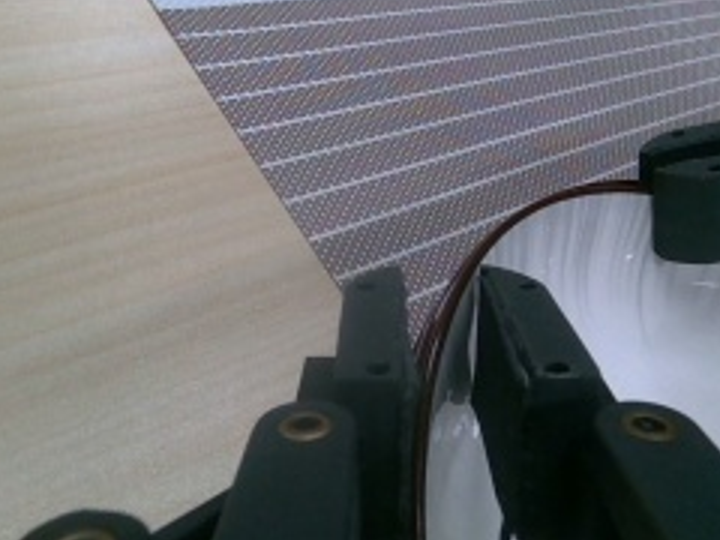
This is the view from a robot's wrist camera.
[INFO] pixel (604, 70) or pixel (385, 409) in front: Pixel (385, 409).
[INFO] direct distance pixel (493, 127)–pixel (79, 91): 5 in.
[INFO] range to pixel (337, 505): 2 in.
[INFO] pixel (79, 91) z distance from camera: 7 in.
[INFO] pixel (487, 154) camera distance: 8 in.
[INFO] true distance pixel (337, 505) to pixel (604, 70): 10 in.
